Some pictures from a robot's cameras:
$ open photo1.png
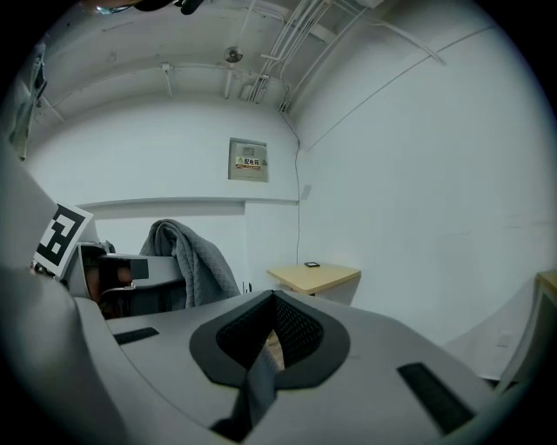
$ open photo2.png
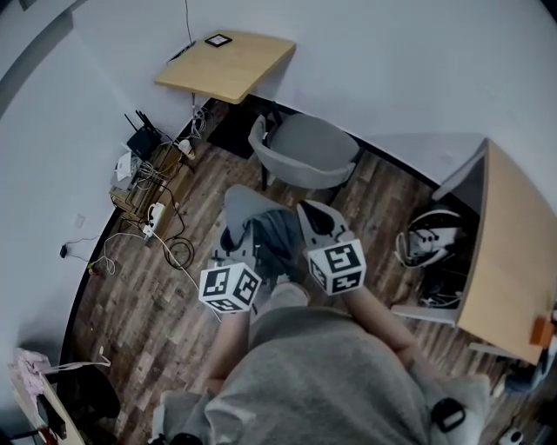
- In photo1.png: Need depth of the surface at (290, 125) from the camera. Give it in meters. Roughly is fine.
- 1.6 m
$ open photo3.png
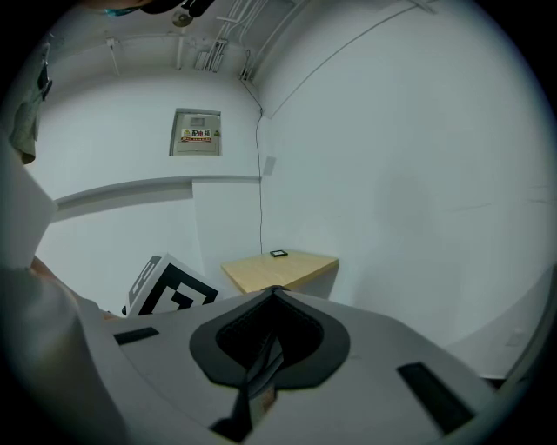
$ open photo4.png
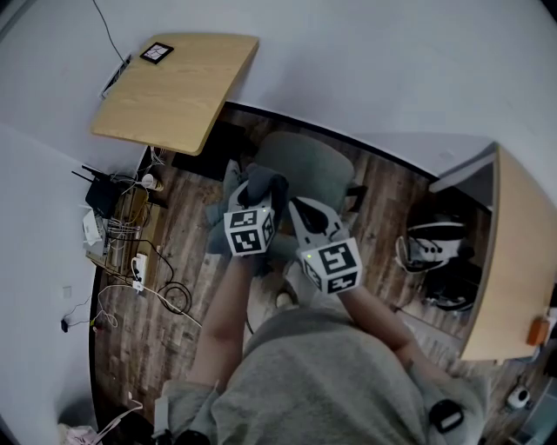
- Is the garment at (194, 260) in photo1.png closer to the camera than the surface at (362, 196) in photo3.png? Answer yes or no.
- yes
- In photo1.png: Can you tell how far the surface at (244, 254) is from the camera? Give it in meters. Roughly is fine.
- 1.3 m
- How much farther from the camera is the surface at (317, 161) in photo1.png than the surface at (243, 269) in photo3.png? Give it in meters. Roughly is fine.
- 0.6 m
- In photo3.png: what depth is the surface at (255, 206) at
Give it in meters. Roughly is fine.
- 1.2 m
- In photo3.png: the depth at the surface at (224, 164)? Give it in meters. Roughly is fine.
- 1.0 m
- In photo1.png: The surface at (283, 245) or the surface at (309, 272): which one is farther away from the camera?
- the surface at (283, 245)
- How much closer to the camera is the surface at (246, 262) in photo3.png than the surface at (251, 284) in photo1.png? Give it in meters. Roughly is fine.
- 0.4 m
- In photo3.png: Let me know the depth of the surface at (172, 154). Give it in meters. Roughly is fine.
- 0.8 m
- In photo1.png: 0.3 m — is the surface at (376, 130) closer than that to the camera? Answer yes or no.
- no
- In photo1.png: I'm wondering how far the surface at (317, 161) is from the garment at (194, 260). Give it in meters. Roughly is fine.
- 1.5 m
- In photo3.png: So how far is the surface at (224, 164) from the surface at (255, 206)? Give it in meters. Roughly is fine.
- 0.5 m
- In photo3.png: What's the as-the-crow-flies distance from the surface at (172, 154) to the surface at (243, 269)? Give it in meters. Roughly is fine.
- 1.0 m
